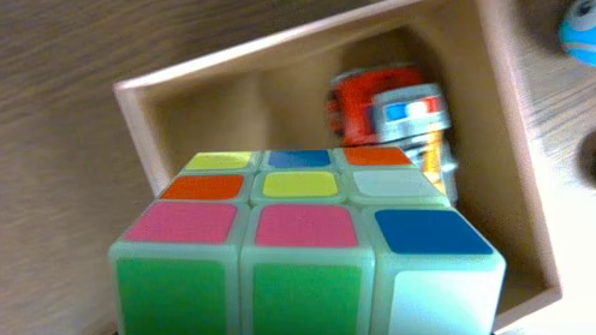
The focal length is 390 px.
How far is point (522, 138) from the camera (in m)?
0.21
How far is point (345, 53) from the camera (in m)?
0.28
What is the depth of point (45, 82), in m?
0.25
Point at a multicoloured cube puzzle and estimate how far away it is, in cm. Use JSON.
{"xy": [299, 256], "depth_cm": 5.4}
